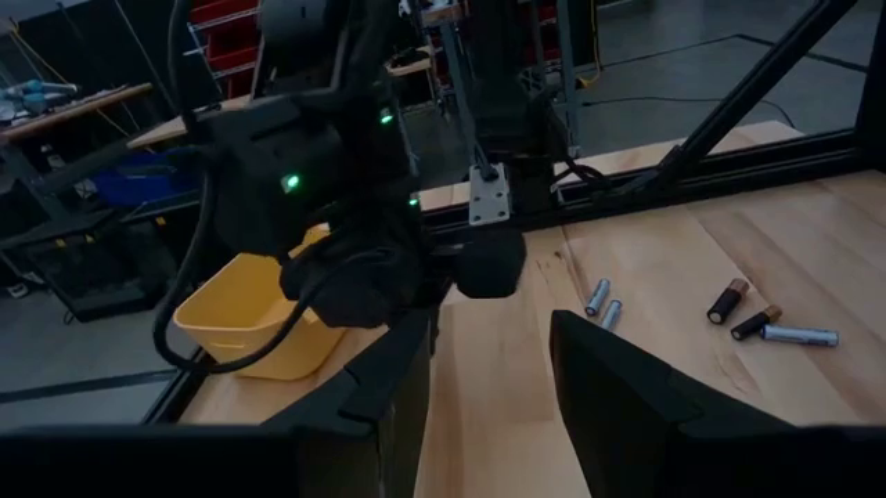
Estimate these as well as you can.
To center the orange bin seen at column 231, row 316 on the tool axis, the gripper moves 236mm to the left and 166mm down.
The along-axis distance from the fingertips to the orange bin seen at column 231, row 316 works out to 320mm.
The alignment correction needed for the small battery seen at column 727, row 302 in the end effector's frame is 214mm to the right and 103mm down.
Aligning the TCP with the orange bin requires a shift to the left.
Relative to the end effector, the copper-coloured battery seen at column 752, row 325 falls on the right.
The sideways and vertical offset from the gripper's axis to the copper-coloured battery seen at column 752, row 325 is 220mm to the right and 110mm down.
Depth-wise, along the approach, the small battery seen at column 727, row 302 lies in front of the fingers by 226mm.
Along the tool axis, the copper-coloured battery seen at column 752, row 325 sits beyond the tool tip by 200mm.
